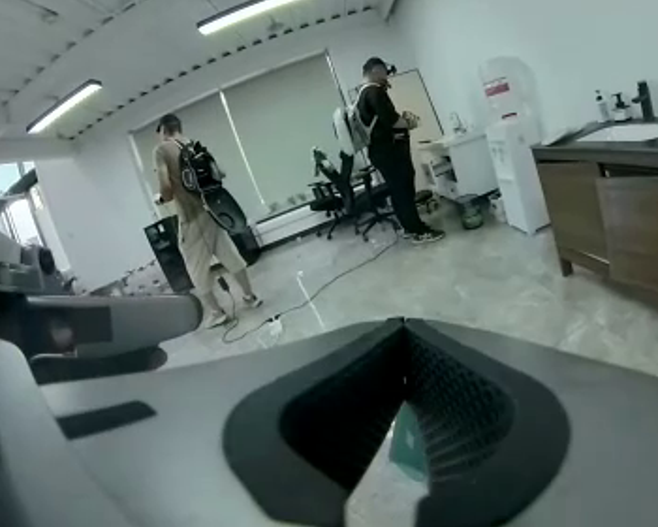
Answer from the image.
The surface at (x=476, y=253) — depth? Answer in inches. roughly 76 inches
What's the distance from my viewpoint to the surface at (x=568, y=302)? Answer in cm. roughly 110 centimeters
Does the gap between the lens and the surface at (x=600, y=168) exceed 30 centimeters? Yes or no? yes
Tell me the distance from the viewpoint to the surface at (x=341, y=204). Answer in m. roughly 3.77 meters
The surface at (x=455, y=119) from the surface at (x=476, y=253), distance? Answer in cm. roughly 149 centimeters
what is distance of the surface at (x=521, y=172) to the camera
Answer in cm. roughly 158 centimeters
